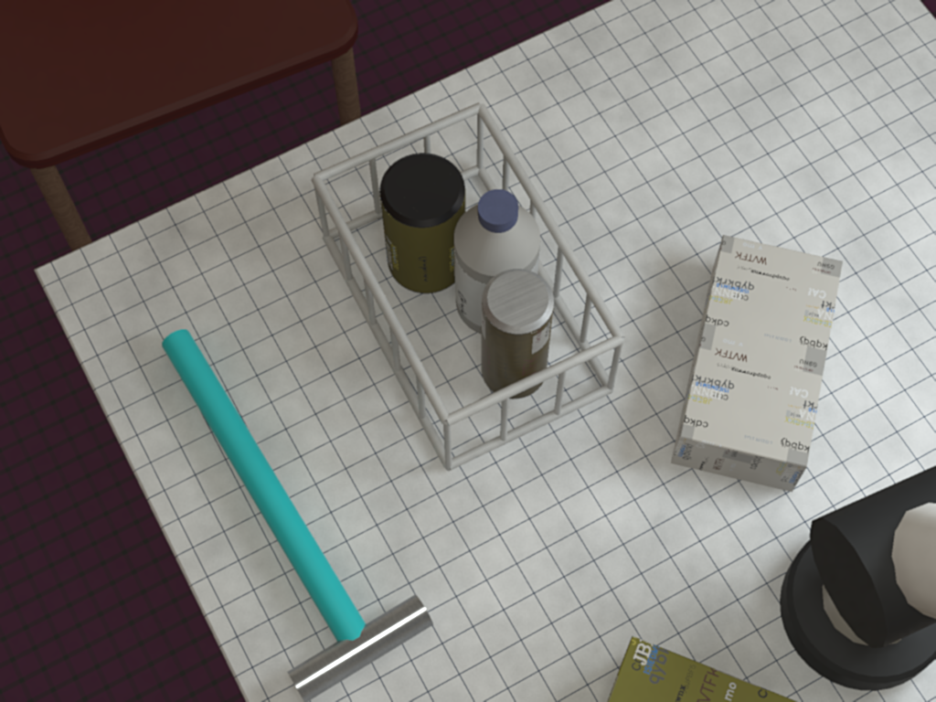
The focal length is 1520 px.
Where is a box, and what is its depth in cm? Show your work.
Location: (759, 364)
Opposite edges: (735, 478), (785, 249)
Apparent size = sqrt((785 - 735)^2 + (478 - 249)^2) = 234 px
True size: about 18.8 cm
Distance from the camera = focal length * true size / apparent size = 1520 * 18.8 / 234 = 122.1 cm
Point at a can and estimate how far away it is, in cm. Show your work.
Location: (515, 329)
Opposite edges: (482, 330), (551, 331)
Apparent size = sqrt((551 - 482)^2 + (331 - 330)^2) = 69 px
True size: about 5.1 cm
Distance from the camera = focal length * true size / apparent size = 1520 * 5.1 / 69 = 112.3 cm
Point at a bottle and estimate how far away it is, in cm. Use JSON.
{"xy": [491, 249], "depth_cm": 113.7}
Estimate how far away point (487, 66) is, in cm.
135.7
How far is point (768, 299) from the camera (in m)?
1.196
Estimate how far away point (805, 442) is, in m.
1.147
